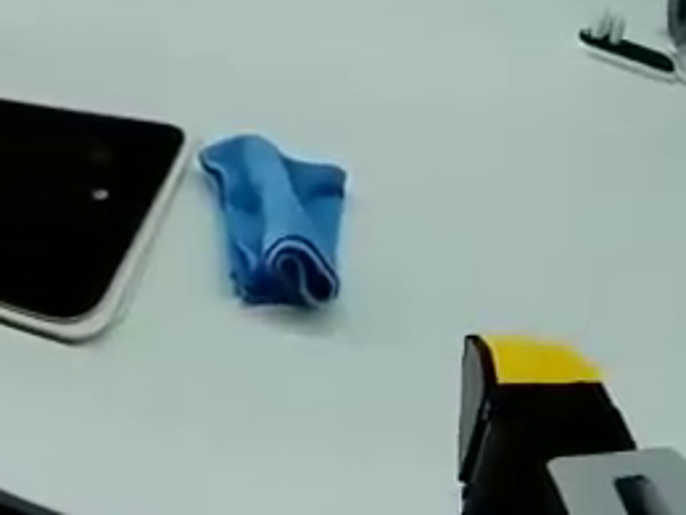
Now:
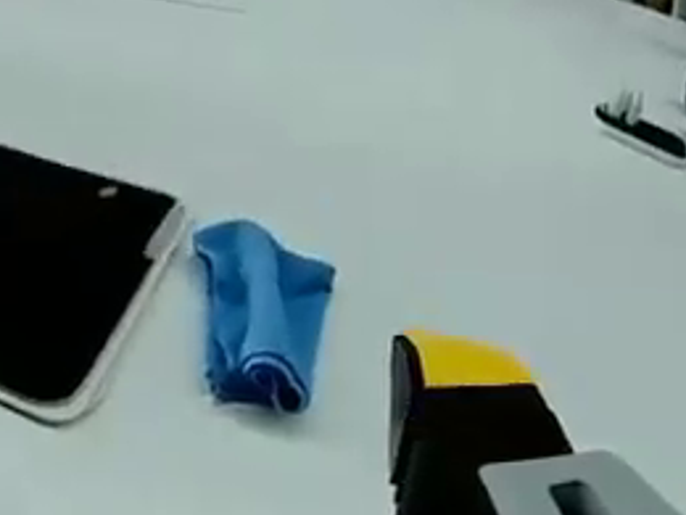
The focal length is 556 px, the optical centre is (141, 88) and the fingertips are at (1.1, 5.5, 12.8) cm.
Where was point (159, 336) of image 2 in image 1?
[177, 246]
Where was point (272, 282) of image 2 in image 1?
[284, 185]
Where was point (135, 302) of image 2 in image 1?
[149, 219]
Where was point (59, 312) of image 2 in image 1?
[71, 236]
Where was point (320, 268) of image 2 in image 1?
[330, 171]
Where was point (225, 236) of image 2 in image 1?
[231, 151]
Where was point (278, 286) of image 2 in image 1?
[291, 188]
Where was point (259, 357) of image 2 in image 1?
[284, 242]
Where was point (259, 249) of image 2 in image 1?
[267, 158]
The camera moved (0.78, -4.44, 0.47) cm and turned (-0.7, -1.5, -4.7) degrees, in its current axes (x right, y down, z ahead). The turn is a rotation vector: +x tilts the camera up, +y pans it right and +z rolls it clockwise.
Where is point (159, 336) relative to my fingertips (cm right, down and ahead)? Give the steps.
In image 1: (177, 246)
Lens distortion: too large to triangulate
Depth by eye ≈ 24.4 cm
Right of the camera ≈ 0.9 cm
Down from the camera ≈ 11.7 cm
Offset = (right, down, depth) − fingertips = (0.9, 11.7, 24.4) − (1.1, 5.5, 12.8) = (-0.2, 6.2, 11.6) cm
Would the fingertips close on that exact spot? no
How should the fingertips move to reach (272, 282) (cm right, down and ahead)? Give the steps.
In image 1: (284, 185)
Lens distortion: too large to triangulate
Depth by eye ≈ 23.9 cm
Right of the camera ≈ 6.0 cm
Down from the camera ≈ 8.9 cm
Offset = (right, down, depth) − fingertips = (6.0, 8.9, 23.9) − (1.1, 5.5, 12.8) = (4.9, 3.4, 11.1) cm
Would the fingertips close on that exact spot? no
